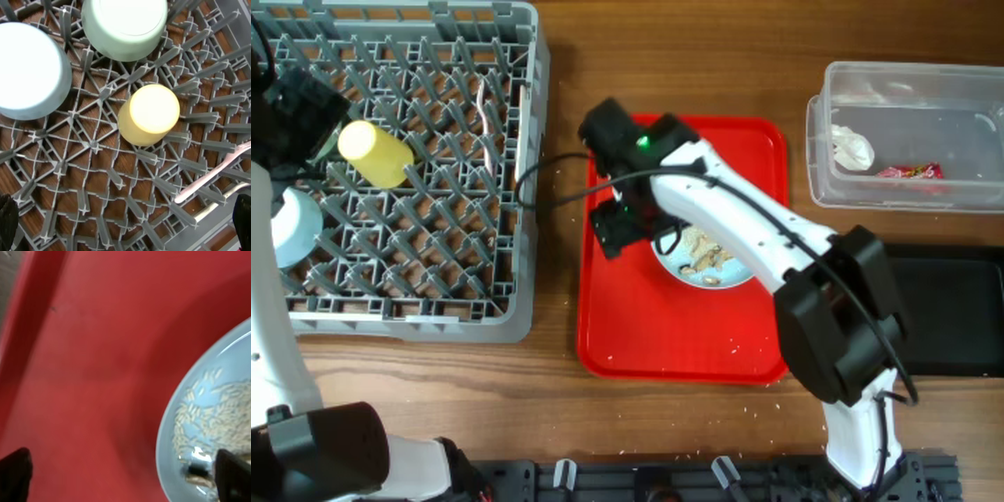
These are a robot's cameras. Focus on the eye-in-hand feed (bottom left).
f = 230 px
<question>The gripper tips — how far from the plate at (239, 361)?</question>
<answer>Roughly 0.096 m.</answer>
